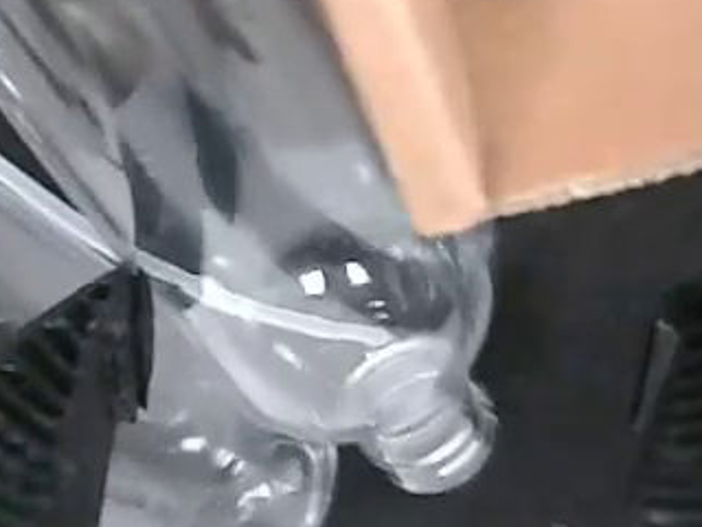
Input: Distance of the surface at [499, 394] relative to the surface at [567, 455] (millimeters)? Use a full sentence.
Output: The distance of the surface at [567, 455] from the surface at [499, 394] is about 17 mm.
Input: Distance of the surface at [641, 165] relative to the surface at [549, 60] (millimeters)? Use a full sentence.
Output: The distance of the surface at [549, 60] from the surface at [641, 165] is about 22 mm.
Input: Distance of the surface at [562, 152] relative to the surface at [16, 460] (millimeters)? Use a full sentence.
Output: The distance of the surface at [16, 460] from the surface at [562, 152] is about 62 mm.
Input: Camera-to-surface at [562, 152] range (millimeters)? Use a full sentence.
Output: Seen from the camera, the surface at [562, 152] lies at a depth of 101 mm.
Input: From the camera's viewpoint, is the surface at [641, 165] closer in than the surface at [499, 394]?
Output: yes
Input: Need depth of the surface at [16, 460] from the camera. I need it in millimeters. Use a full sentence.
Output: The camera is separated from the surface at [16, 460] by 98 mm.
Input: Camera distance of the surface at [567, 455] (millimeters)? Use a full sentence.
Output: In camera coordinates, the surface at [567, 455] has a depth of 177 mm.
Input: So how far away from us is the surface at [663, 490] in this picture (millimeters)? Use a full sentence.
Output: In camera coordinates, the surface at [663, 490] has a depth of 95 mm.
